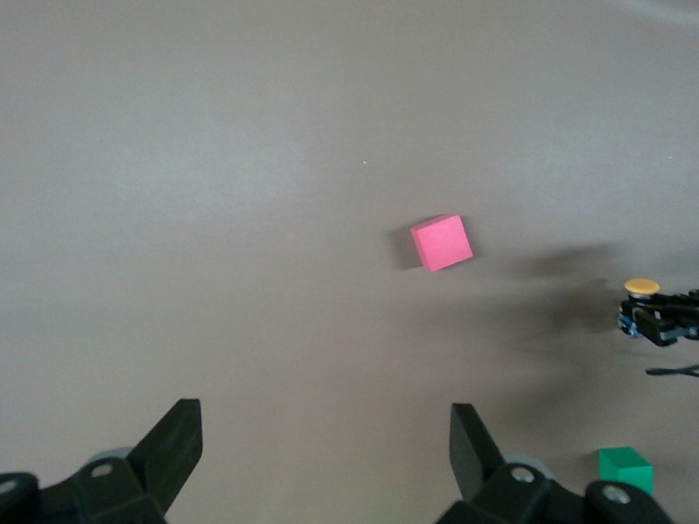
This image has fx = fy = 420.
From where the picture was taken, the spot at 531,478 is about 102 mm away.
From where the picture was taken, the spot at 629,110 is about 587 mm away.
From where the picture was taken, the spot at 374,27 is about 573 mm away.
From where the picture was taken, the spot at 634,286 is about 533 mm away.
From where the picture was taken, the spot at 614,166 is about 598 mm away.
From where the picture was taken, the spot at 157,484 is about 119 mm away.
